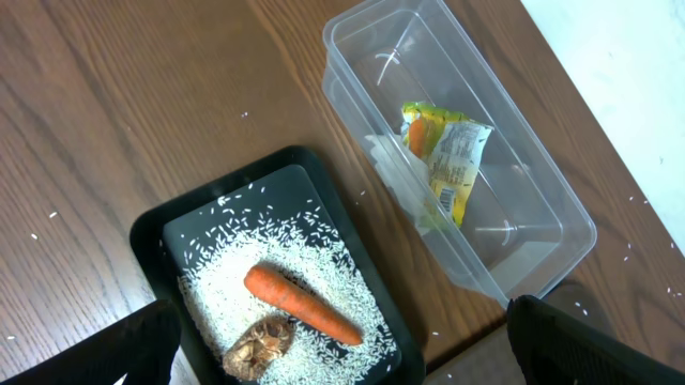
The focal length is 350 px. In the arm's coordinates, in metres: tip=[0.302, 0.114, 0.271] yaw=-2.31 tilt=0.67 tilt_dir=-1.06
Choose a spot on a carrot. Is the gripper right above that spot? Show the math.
Carrot: pixel (268, 283)
Going straight down, the gripper lands at: (277, 269)
Error right in the image ~ -0.010 m
Error up in the image ~ -0.013 m
Image right, in the arm's axes = (cos(yaw), sin(yaw)) = (cos(-2.31), sin(-2.31)) = (-0.674, -0.739)
Image up, in the arm's axes = (-sin(yaw), cos(yaw)) = (0.739, -0.674)
Move = error right * image right + error up * image up = -0.010 * (-0.674, -0.739) + (-0.013) * (0.739, -0.674) = (-0.003, 0.016) m
Goal = tip + move = (0.302, 0.114) + (-0.003, 0.016) = (0.299, 0.130) m
Length of the move = sqrt((-0.003)**2 + 0.016**2) = 0.016 m
Lined up (within 0.02 m)? 0.016 < 0.02, so yes
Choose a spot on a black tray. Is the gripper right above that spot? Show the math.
Black tray: pixel (157, 258)
Going straight down, the gripper lands at: (277, 269)
Error right in the image ~ -0.116 m
Error up in the image ~ 0.010 m
Image right, in the arm's axes = (cos(yaw), sin(yaw)) = (cos(-2.31), sin(-2.31)) = (-0.674, -0.739)
Image up, in the arm's axes = (-sin(yaw), cos(yaw)) = (0.739, -0.674)
Move = error right * image right + error up * image up = -0.116 * (-0.674, -0.739) + 0.010 * (0.739, -0.674) = (0.086, 0.079) m
Goal = tip + move = (0.302, 0.114) + (0.086, 0.079) = (0.388, 0.193) m
Length of the move = sqrt(0.086**2 + 0.079**2) = 0.117 m
Lined up (within 0.02 m)? 0.117 >= 0.02, so no
